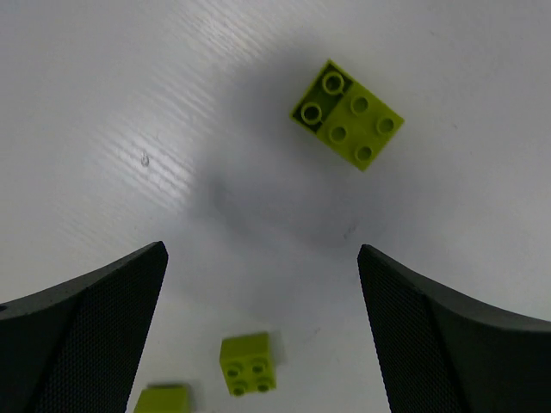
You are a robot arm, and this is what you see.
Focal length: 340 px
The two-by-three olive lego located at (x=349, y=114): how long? 1.7 inches
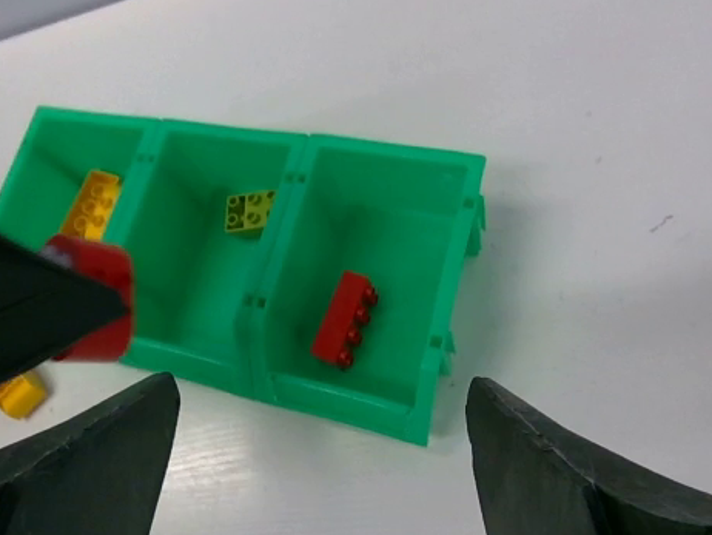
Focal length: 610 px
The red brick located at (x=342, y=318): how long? 2.5 inches
